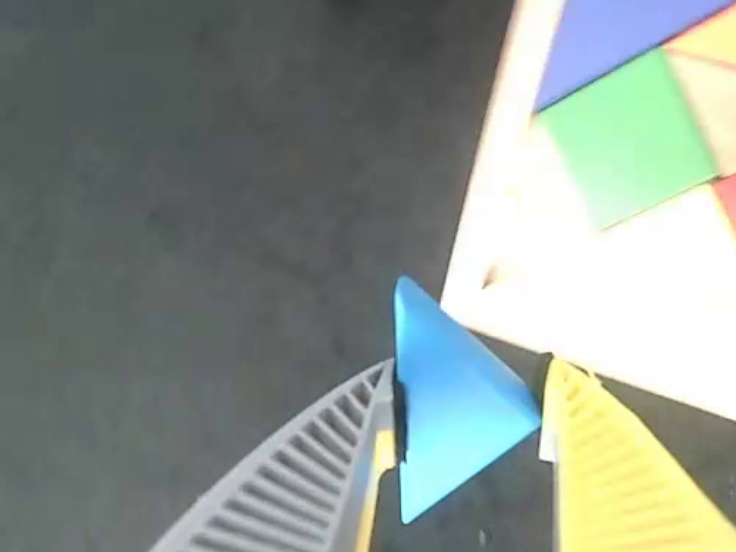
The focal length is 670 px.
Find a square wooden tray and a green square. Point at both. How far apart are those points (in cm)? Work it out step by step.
Square wooden tray: at (500, 173), depth: about 18.8 cm
Green square: at (632, 135), depth: about 17.3 cm
Gap across the image: about 3.4 cm
Depth gap = 18.8 - 17.3 = 1.5 cm
Distance = sqrt(gap across the image^2 + depth gap^2) = sqrt(3.4^2 + 1.5^2) = 3.7 cm
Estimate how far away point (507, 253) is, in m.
0.193
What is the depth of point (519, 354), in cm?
20.4
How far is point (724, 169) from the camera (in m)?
0.169
